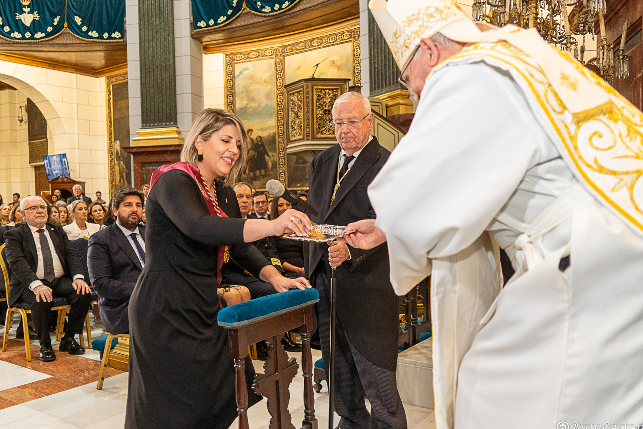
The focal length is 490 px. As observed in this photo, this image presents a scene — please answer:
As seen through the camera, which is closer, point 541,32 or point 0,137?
point 541,32

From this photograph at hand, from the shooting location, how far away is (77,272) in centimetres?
517

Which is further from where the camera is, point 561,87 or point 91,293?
point 91,293

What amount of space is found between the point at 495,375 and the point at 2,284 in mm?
6015

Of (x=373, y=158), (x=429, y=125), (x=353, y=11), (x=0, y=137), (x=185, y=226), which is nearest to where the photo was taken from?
(x=429, y=125)

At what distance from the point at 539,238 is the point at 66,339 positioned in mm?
5053

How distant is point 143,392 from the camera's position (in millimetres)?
1921

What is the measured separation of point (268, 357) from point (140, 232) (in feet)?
8.65

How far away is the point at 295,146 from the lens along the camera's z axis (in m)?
8.83

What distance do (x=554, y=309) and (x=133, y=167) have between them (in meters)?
10.5

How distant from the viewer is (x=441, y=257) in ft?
3.85

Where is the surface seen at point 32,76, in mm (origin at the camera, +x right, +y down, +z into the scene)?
(-7736, -3694, 13335)

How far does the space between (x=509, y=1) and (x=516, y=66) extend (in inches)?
155

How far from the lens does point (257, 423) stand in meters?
3.05

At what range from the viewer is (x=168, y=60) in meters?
10.7

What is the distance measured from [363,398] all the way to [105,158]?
13.7m

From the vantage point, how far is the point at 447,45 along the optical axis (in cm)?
129

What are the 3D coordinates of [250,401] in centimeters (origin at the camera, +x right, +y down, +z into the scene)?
(-30, 78, 207)

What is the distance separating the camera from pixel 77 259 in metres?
5.24

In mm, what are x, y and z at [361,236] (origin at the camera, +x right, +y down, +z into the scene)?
(169, 92, 2072)

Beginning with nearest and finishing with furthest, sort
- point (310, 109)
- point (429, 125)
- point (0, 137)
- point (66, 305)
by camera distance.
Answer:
point (429, 125) < point (66, 305) < point (310, 109) < point (0, 137)

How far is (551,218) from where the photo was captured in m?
1.05

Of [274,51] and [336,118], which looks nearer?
[336,118]
